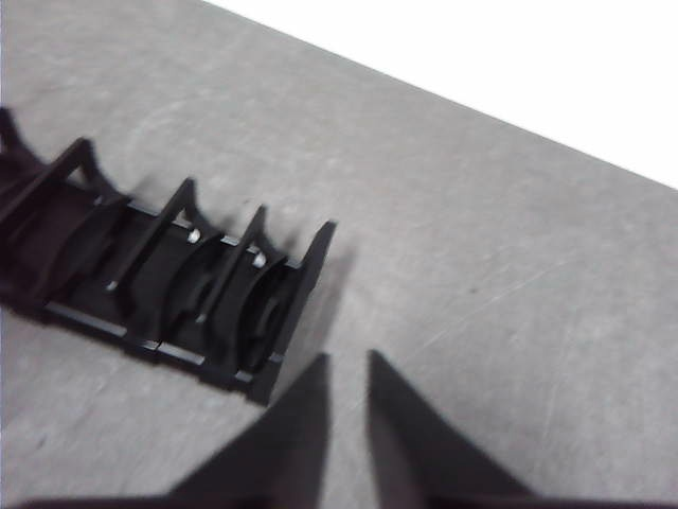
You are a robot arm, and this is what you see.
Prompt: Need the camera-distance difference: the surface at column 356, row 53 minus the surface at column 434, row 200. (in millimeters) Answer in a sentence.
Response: The range offset of the surface at column 356, row 53 beyond the surface at column 434, row 200 is 121 millimetres.

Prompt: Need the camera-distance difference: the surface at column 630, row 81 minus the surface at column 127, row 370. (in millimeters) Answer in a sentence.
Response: The range offset of the surface at column 630, row 81 beyond the surface at column 127, row 370 is 225 millimetres.

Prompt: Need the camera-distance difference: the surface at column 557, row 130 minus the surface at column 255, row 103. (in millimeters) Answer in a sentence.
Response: The range offset of the surface at column 557, row 130 beyond the surface at column 255, row 103 is 98 millimetres.

